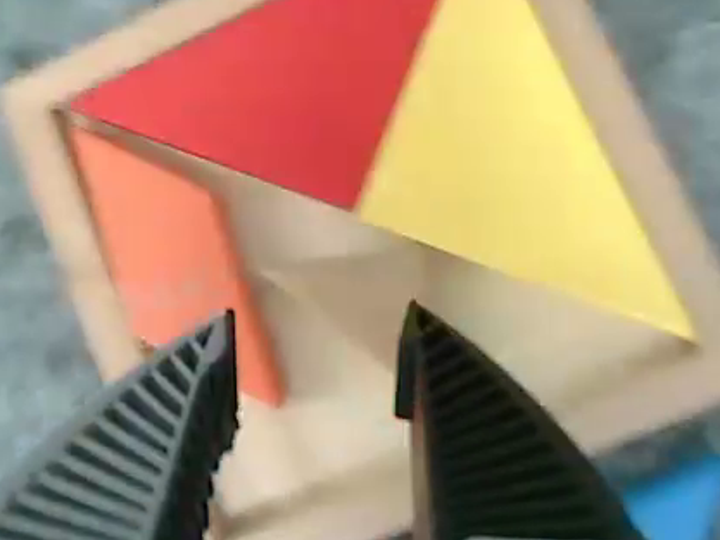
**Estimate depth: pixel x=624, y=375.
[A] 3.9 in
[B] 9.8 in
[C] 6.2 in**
[C]

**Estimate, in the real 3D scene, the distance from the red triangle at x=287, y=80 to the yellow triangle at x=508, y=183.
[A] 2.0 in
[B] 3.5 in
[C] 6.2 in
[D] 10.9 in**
[A]

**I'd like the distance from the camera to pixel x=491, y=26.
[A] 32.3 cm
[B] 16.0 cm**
[B]

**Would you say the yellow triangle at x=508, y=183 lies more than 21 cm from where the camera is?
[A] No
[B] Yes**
[A]

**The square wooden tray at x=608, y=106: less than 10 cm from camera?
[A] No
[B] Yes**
[A]

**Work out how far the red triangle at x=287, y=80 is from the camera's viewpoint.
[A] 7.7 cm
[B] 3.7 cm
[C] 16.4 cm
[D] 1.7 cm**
[C]

